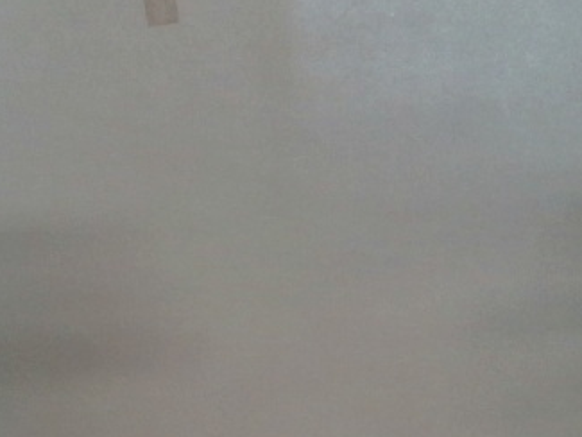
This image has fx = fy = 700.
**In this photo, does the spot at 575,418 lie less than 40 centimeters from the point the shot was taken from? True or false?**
False

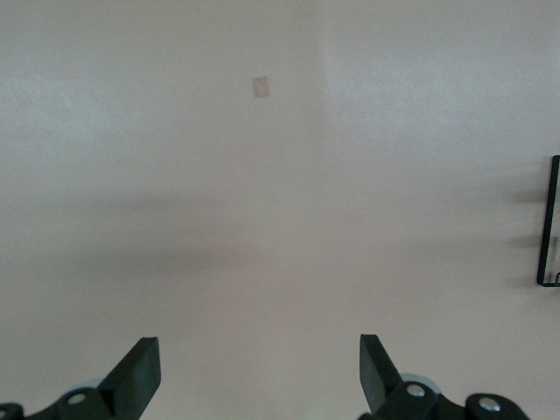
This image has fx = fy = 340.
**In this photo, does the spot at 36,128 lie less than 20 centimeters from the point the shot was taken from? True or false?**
False

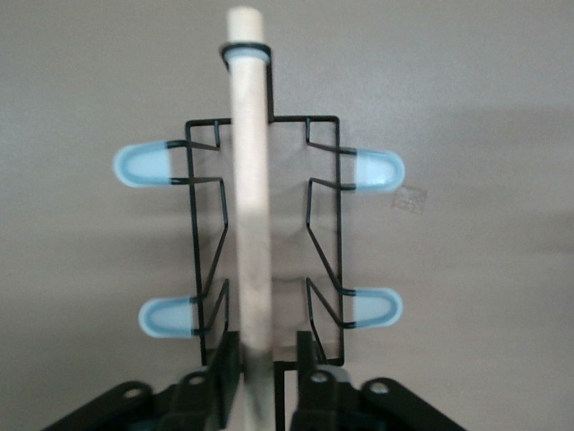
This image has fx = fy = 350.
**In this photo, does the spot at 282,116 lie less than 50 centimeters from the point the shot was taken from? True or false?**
True

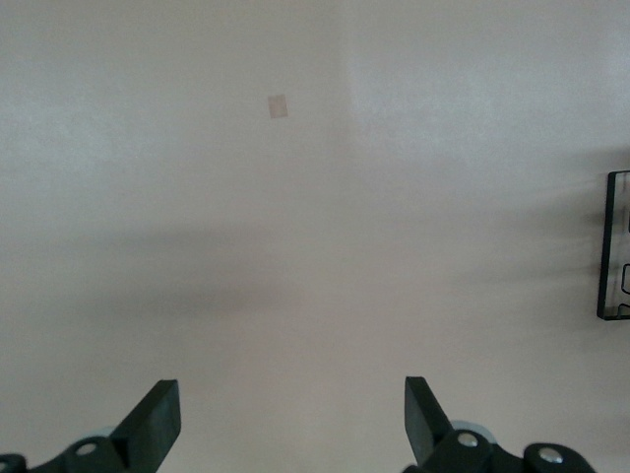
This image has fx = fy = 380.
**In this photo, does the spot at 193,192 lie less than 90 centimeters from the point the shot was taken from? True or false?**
True

